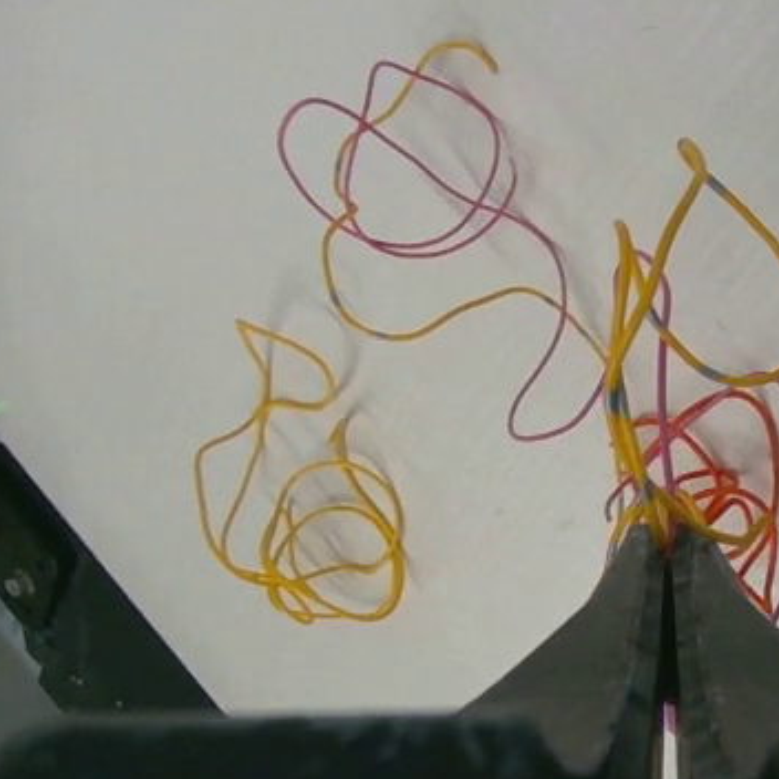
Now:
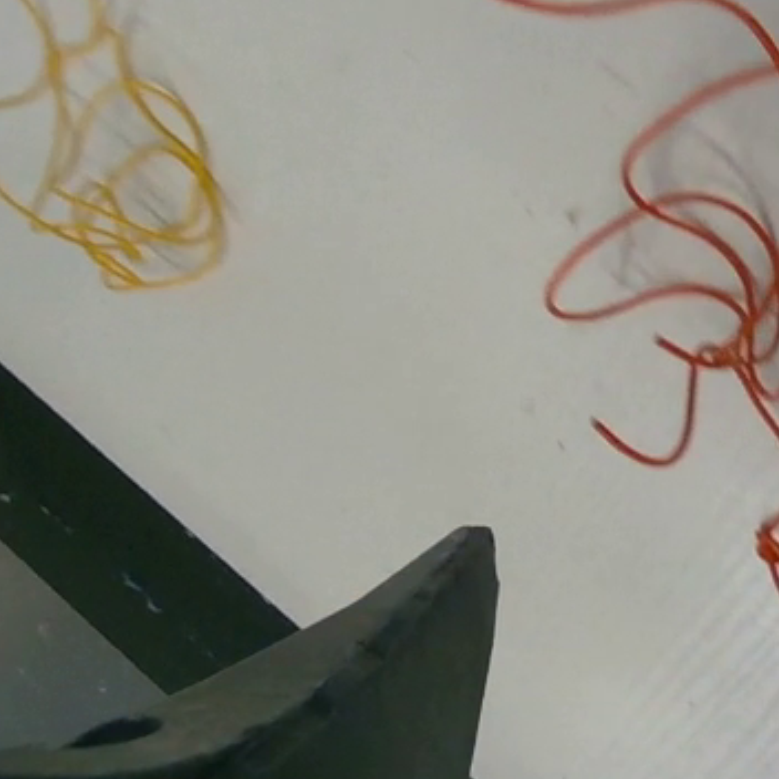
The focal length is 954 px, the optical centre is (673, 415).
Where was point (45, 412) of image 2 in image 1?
[149, 633]
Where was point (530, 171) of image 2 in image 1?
hidden
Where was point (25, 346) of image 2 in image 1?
[148, 580]
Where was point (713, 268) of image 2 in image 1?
out of view
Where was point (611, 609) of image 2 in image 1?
out of view
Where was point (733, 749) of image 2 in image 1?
out of view
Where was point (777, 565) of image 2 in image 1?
out of view
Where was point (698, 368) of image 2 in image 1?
out of view
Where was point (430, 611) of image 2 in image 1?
on the gripper
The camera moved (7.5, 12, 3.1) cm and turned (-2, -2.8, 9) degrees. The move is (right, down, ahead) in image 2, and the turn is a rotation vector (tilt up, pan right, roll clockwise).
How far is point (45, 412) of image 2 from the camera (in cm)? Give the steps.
In image 1: (149, 633)
Lens distortion: small
With the camera's turn undone = (149, 633) rotated by (2, 2.8, -9) degrees = (248, 666)
Disparity in y = 666 - 412 = 254 px
Pixels from centre = 666 - 415 = 251 px
Depth = (focal length * move down - pixels from centre * move ahead) / disparity = (954 * 12 - 251 * 3.1) / 254 = (11448 - 778.1) / 254 = 10669.9 / 254 = 42.0 cm
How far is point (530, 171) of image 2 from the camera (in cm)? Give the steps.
In image 1: hidden, so can't triangulate
Depth by eye ≈ 23.7 cm
